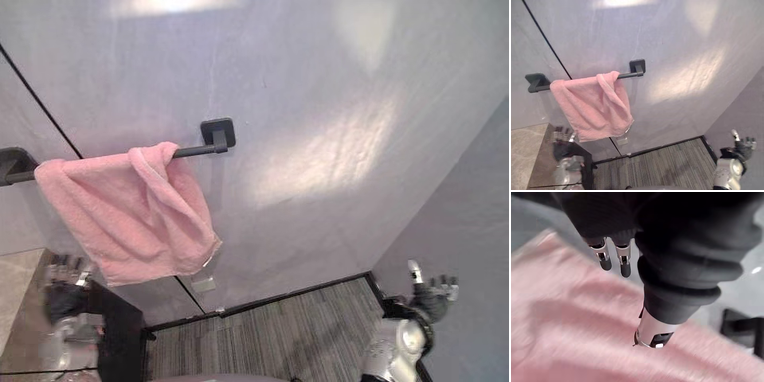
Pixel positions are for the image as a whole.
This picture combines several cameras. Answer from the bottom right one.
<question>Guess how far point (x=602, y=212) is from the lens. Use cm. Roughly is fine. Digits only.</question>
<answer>7</answer>
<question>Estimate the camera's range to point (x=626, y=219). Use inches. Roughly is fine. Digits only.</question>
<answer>3</answer>
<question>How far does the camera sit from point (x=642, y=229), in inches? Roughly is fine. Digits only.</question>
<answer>2</answer>
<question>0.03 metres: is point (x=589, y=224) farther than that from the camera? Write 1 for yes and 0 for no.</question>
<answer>1</answer>
